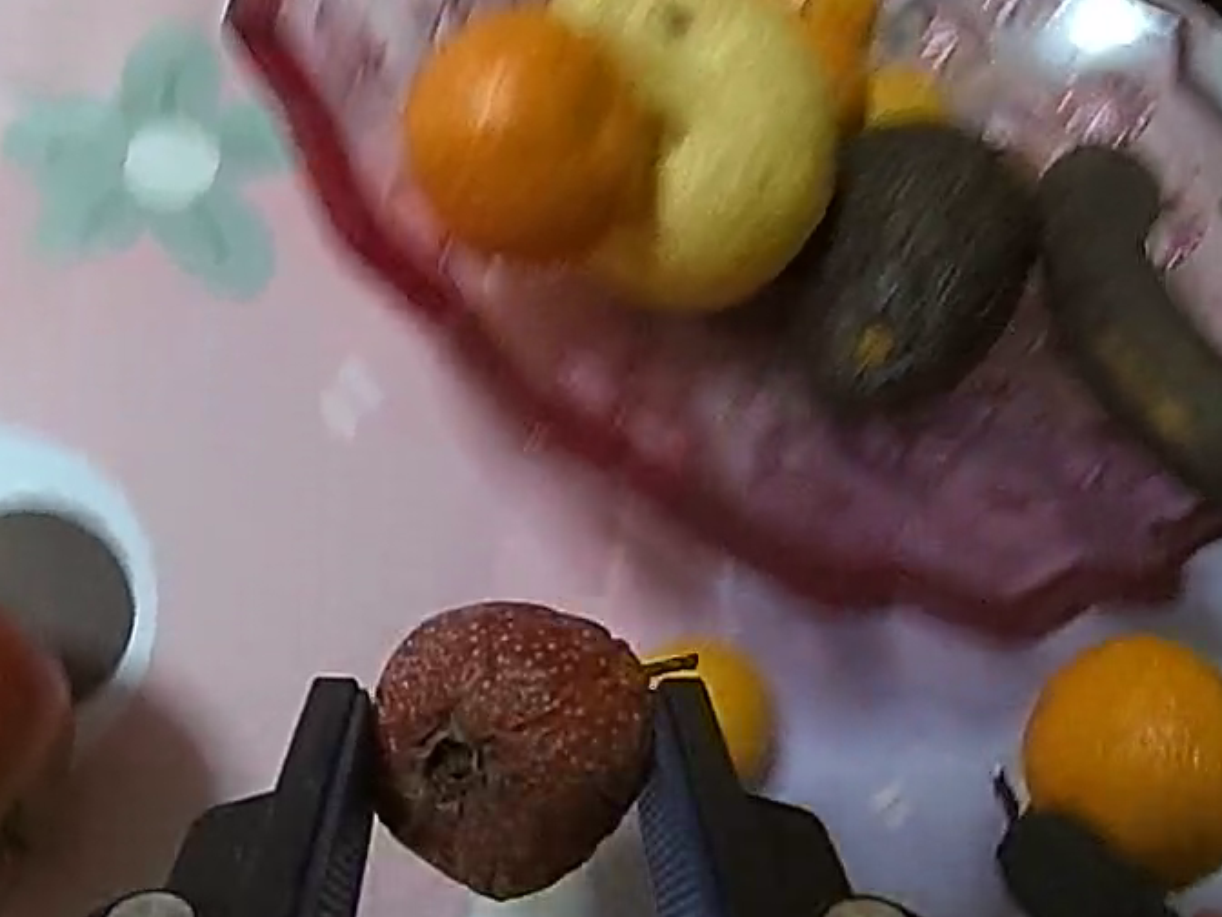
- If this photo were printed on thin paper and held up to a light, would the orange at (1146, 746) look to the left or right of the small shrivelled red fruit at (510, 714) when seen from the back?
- Left
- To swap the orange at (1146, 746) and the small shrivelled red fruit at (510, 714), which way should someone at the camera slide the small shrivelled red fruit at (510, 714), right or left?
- Right
